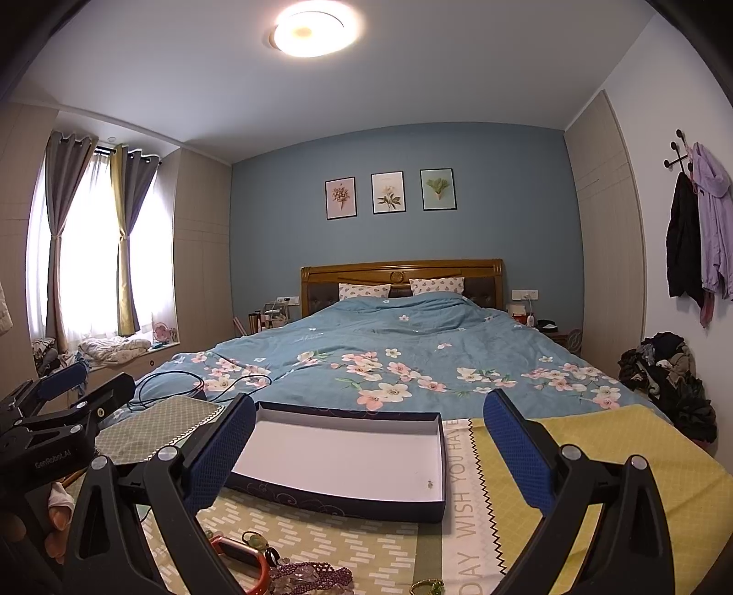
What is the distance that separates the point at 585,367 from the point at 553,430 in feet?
2.16

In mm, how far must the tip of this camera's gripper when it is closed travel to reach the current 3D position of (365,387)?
586

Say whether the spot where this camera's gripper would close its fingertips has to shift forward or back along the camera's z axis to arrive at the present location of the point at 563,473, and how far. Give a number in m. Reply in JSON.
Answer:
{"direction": "back", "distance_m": 0.076}

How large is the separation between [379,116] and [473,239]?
4.672 feet

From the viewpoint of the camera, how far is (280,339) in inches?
54.88

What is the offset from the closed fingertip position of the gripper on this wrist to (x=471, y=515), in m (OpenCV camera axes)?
(0.100, 0.159, 0.083)

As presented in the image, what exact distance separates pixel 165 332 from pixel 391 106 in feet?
9.46

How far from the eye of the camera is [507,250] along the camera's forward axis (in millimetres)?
2211

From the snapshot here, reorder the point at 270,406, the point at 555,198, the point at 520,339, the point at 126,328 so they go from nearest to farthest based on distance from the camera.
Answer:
the point at 270,406, the point at 520,339, the point at 126,328, the point at 555,198

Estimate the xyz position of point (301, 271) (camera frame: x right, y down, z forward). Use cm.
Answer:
(-64.1, -43.9, 263.7)

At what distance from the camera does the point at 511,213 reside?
2.15 meters

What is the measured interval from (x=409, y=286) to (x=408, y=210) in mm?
703

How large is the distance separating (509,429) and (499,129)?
294.2 centimetres

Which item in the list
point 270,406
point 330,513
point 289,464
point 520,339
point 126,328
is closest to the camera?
point 330,513

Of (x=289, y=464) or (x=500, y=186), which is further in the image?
(x=500, y=186)

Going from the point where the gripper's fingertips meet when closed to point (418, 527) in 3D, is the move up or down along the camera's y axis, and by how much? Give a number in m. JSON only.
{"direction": "down", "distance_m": 0.162}

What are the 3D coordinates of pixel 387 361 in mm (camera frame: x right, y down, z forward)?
(66, 156, 965)

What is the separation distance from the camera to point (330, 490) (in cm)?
26.9

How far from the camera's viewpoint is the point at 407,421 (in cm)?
39.3

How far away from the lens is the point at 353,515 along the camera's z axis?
0.22 m

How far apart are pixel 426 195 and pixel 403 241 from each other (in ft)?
1.58

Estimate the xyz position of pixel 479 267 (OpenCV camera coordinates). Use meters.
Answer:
(0.935, -0.415, 2.219)

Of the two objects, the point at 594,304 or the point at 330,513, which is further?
the point at 594,304

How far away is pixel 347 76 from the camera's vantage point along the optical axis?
1481 millimetres

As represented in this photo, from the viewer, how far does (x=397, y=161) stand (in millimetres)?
2327

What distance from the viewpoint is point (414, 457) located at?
32.8 cm

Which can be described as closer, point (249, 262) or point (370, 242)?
point (370, 242)
